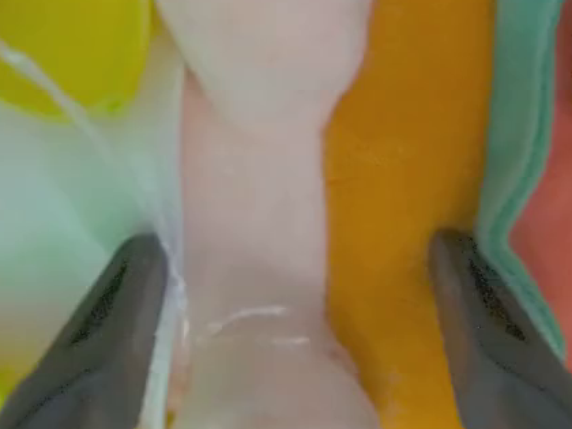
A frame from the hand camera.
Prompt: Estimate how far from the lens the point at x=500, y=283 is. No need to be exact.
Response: Roughly 3 in.

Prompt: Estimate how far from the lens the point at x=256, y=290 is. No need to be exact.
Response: Roughly 4 in.

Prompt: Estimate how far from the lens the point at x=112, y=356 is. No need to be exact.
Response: Roughly 3 in.

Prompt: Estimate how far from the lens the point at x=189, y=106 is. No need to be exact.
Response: Roughly 4 in.

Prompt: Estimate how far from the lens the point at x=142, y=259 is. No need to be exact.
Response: Roughly 4 in.

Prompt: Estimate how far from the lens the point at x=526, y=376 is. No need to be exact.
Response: Roughly 3 in.

